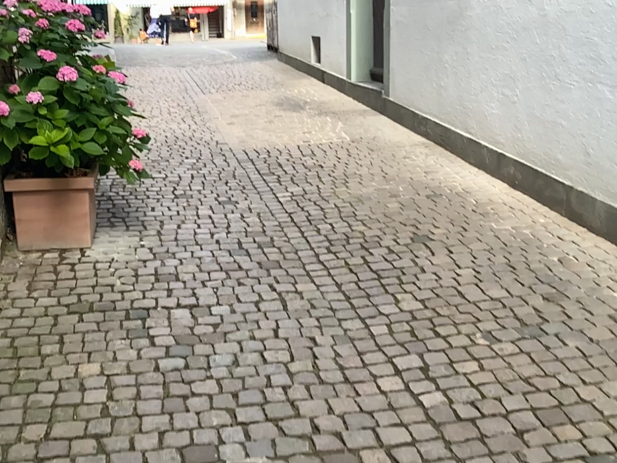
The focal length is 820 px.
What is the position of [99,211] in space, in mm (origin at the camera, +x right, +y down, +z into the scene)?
(-1263, -120, 4899)

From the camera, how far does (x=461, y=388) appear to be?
294 cm

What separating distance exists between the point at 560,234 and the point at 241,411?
7.84 feet

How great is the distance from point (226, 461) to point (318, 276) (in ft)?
5.12

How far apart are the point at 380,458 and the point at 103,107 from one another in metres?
2.43

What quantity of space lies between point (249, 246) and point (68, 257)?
94 centimetres

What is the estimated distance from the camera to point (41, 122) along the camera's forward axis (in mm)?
3879

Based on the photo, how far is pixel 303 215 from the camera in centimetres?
490

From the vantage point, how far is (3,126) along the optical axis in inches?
153

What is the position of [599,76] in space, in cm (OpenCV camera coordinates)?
(151, -80, 430)

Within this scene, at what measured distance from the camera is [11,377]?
2.95 metres

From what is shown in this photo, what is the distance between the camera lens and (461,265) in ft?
13.4

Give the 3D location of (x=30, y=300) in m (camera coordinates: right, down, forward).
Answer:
(-1.24, 0.30, 3.61)

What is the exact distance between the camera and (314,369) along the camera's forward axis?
308 centimetres

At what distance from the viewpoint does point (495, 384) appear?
295 centimetres

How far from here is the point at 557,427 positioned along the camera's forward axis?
269 centimetres
